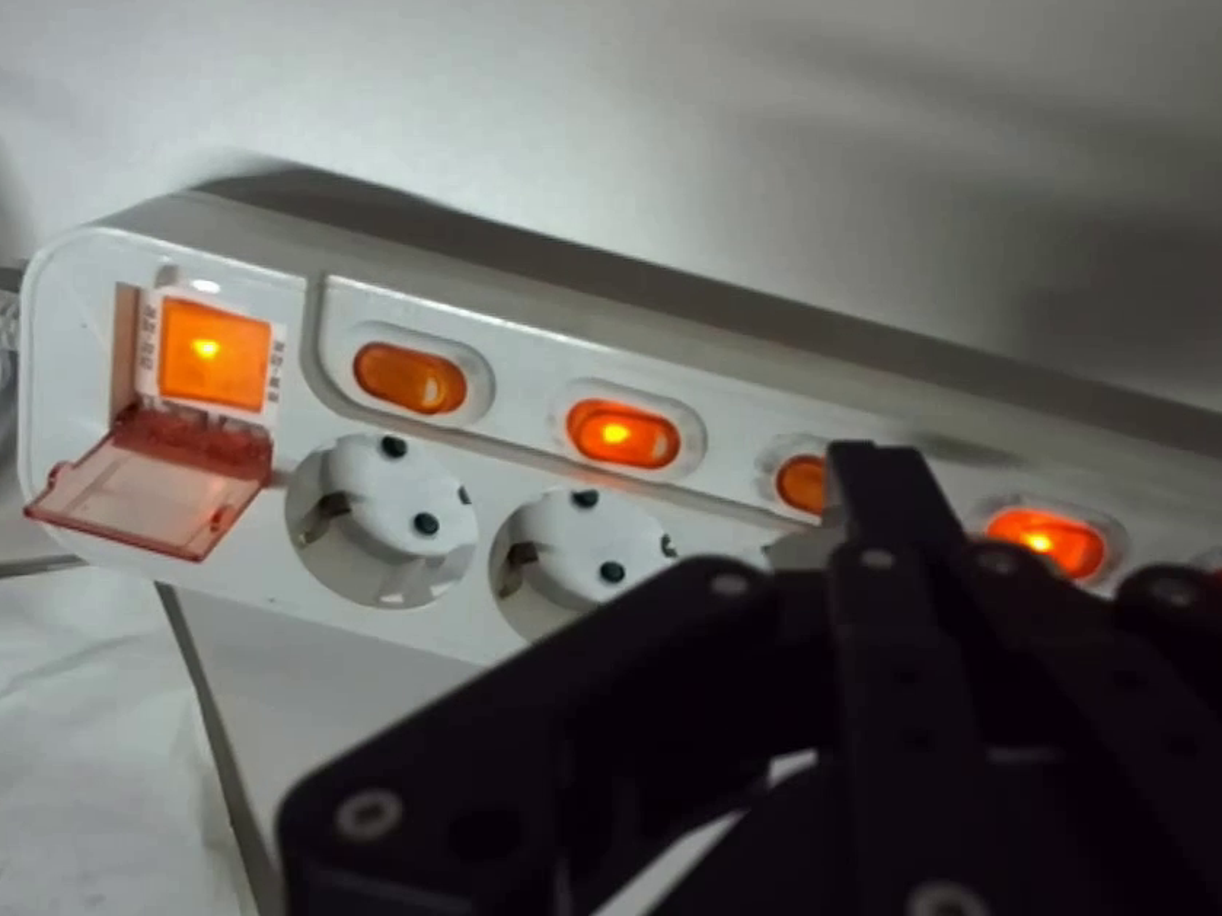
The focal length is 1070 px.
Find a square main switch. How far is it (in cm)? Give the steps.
Pixel: (213, 353)
Edge pixels: (158, 345), (268, 368)
Size in the image = sqrt((268 - 158)^2 + (368 - 345)^2) = 112 px
Physical size: about 2.2 cm
Distance = focal length * physical size / size in the image = 1070 * 2.2 / 112 = 21.0 cm
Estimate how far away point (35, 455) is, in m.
0.215
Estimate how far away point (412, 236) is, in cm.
23.3
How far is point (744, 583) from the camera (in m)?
0.120
